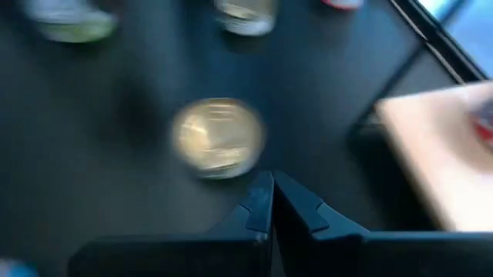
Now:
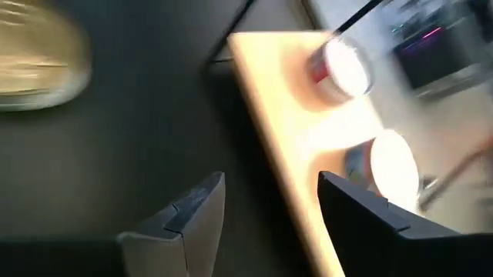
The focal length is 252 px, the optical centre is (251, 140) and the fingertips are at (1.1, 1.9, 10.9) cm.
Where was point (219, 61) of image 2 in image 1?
[365, 126]
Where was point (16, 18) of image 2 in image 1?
[220, 115]
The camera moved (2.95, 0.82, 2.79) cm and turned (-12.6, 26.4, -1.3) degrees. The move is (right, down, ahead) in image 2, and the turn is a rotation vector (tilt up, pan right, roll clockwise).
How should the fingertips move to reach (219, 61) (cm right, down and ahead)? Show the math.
Match in image 1: (365, 126)
Lens distortion: small
Without the rotation = (365, 126) rotated by (12.6, -26.4, 1.3) degrees = (244, 73)
Shift in x = 244 − 219 = 25 px
Pixels from centre = 244 − 251 = -7 px
Depth = (focal length × move right − pixels from centre × move ahead) ÷ shift = (252 × 2.95 − (-7) × 2.79) ÷ 25 = (743.4 − (-19.53)) ÷ 25 = 762.93 ÷ 25 = 30.5 cm
Right of the camera = (x − centre x) × depth ÷ focal length = (219 − 251) × 30.5 ÷ 252 = -3.9 cm
Down from the camera = (y − centre y) × depth ÷ focal length = (61 − 140) × 30.5 ÷ 252 = -9.6 cm
From the fingertips = (right, down, depth) − fingertips = (-3.9, -9.6, 30.5) − (1.1, 1.9, 10.9) = (-5.0, -11.5, 19.6) cm
Is that point where the fingertips would close? no
